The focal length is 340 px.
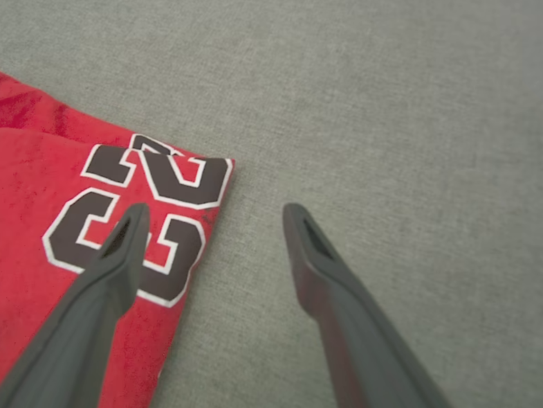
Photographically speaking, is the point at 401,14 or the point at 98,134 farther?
the point at 401,14

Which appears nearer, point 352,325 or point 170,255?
point 352,325

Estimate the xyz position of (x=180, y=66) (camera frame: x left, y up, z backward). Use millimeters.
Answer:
(64, 98, -231)

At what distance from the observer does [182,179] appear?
0.580ft

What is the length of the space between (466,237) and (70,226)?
0.680 ft

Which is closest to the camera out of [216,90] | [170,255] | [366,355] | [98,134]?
[366,355]

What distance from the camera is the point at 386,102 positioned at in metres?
0.231

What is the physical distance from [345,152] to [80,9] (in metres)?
0.243

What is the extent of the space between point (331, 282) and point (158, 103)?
0.599 feet

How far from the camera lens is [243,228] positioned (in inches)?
7.48

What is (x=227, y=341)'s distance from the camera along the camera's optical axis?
6.76 inches

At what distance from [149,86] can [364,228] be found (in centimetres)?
16.6

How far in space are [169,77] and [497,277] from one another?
0.738 ft

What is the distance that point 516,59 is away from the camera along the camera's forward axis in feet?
0.851

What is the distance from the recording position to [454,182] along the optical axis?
0.211 m

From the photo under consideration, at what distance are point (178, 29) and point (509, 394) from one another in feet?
0.967

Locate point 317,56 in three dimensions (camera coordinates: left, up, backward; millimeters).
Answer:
(-32, 104, -245)

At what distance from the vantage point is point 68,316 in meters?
0.064

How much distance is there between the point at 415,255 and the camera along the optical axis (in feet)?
0.630

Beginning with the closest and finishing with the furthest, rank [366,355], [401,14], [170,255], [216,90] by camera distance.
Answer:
1. [366,355]
2. [170,255]
3. [216,90]
4. [401,14]

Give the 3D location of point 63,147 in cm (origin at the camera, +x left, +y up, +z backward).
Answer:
(12.0, 3.3, -17.8)

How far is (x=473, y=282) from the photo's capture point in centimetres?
19.0

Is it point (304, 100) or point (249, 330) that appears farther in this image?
point (304, 100)
